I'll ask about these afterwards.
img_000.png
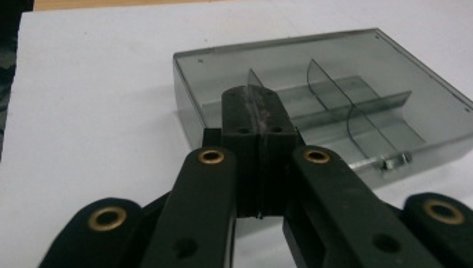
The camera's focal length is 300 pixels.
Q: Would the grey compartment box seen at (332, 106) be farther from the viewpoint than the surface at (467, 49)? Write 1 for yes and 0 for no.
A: 0
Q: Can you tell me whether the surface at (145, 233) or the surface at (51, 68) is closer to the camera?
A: The surface at (145, 233) is nearer the lens.
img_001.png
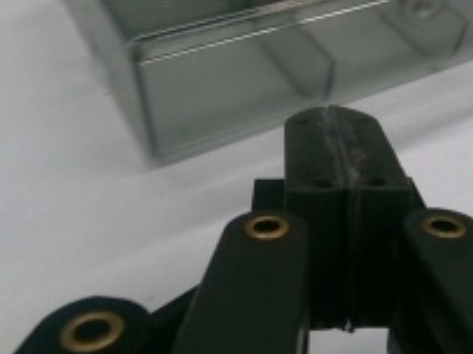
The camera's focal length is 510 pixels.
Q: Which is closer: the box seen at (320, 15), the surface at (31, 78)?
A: The closer one is the box seen at (320, 15).
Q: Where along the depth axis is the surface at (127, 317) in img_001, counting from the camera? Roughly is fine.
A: Approximately 7cm.
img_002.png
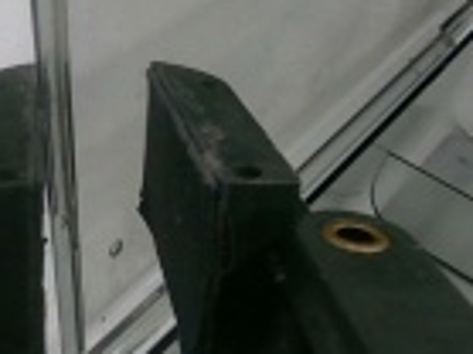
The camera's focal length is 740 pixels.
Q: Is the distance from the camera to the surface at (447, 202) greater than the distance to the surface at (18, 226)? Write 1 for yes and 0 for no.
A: 1
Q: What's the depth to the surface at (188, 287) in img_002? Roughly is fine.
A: Roughly 9cm.
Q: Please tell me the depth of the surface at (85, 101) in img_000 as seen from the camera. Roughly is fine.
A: It's 23cm away.
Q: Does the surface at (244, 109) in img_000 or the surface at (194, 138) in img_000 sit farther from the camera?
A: The surface at (194, 138) in img_000 is more distant.
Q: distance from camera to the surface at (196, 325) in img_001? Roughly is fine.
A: Estimated at 6cm.
